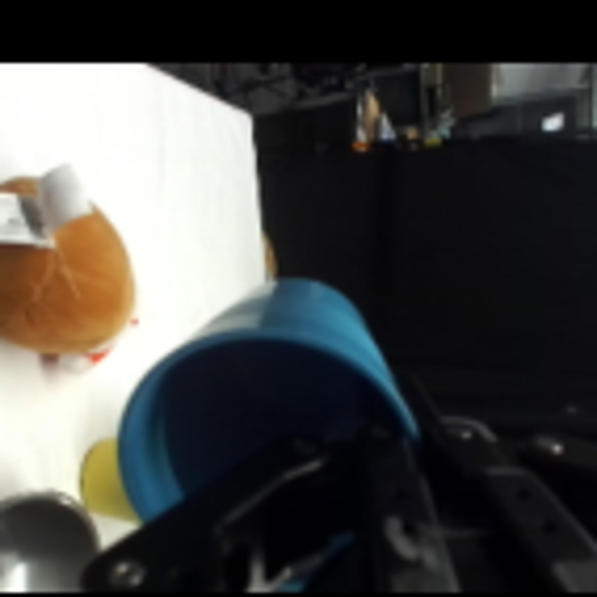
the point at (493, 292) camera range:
46 inches.
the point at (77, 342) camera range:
11 inches.
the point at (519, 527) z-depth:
3 inches.
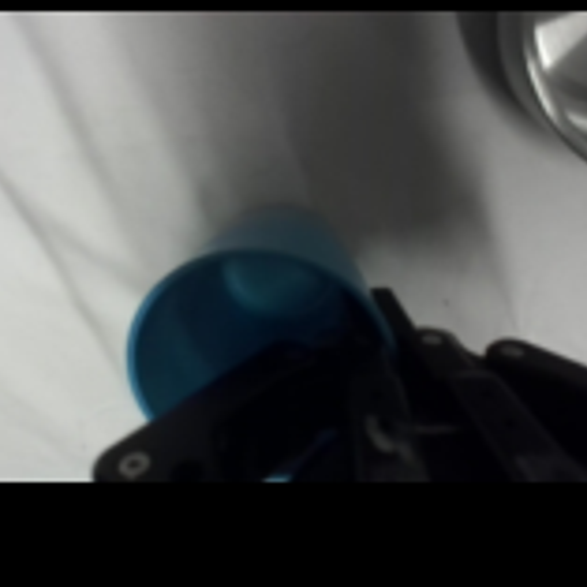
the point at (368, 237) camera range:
8 inches.
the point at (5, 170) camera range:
7 inches.
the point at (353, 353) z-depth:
4 inches.
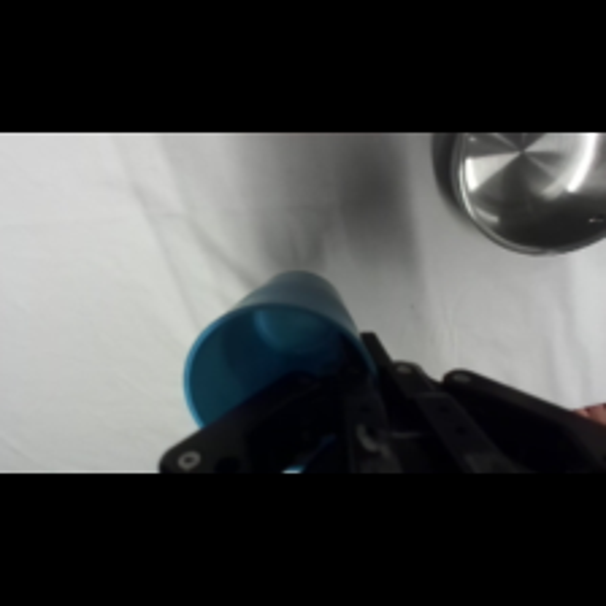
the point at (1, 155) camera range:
10 inches.
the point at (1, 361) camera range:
13 inches.
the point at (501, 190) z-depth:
10 inches.
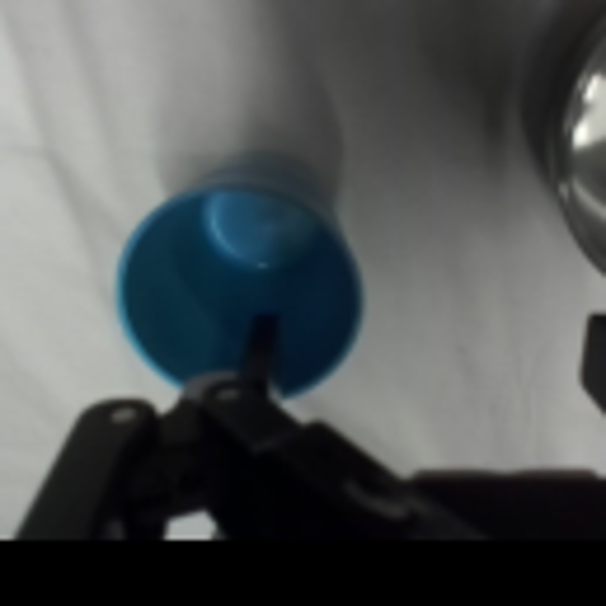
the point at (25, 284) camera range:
11 inches.
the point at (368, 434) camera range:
12 inches.
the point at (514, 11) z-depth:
8 inches.
